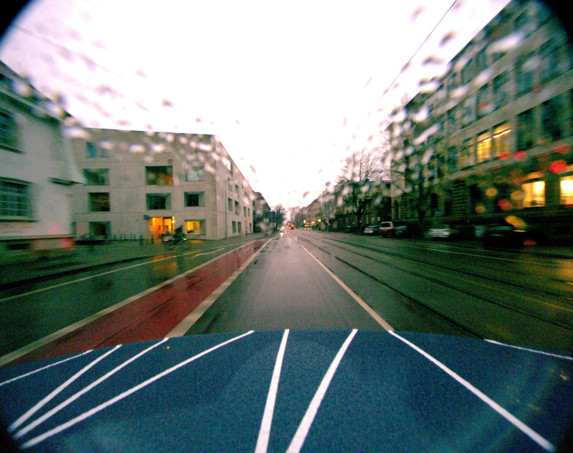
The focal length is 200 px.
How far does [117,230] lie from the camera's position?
1020 inches

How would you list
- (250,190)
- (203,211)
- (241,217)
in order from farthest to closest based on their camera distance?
(250,190) → (241,217) → (203,211)

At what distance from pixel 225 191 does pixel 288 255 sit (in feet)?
70.2

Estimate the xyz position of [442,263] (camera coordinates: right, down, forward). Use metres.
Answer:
(6.95, 1.56, 9.02)

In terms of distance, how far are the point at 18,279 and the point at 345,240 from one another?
23594 mm

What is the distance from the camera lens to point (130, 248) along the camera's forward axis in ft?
55.0

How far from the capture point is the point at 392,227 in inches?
988

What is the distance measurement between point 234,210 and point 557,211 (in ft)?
114

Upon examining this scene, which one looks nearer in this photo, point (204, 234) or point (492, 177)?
point (492, 177)

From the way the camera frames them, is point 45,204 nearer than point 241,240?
Yes

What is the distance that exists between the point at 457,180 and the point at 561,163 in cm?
846

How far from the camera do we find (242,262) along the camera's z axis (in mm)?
9727

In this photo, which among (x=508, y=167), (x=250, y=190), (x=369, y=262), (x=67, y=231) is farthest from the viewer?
(x=250, y=190)

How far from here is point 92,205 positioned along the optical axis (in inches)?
1037

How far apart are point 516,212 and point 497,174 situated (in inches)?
145

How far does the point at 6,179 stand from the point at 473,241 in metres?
31.6

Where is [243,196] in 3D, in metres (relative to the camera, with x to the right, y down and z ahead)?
(-9.30, -6.67, 42.12)

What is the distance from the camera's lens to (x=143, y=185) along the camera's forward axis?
25.9 m

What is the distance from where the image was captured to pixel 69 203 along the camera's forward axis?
38.2ft

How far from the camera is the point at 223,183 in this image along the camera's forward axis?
94.8ft

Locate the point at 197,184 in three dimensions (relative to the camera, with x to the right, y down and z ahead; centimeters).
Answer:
(-1165, -574, 2598)

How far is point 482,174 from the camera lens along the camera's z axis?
19.6 m

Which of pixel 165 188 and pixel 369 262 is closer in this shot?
pixel 369 262
